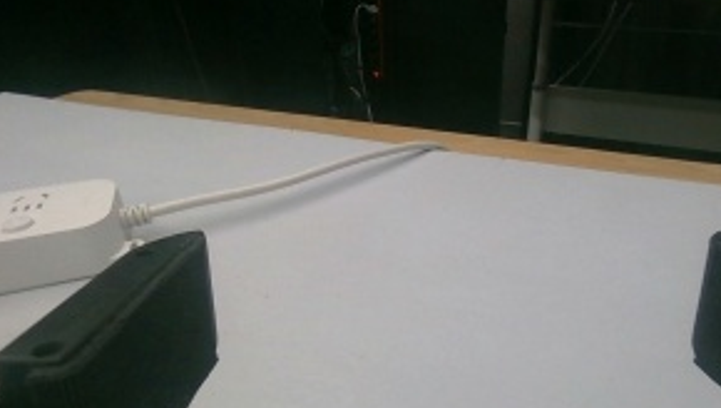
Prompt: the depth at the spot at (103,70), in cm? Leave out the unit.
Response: 143.9

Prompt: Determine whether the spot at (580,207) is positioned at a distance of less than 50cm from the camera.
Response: yes

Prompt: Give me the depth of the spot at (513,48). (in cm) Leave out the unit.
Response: 189.9

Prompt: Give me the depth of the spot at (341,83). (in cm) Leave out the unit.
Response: 218.1

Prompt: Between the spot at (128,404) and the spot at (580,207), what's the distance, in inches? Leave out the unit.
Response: 13.2

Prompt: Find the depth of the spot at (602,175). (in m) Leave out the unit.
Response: 0.399

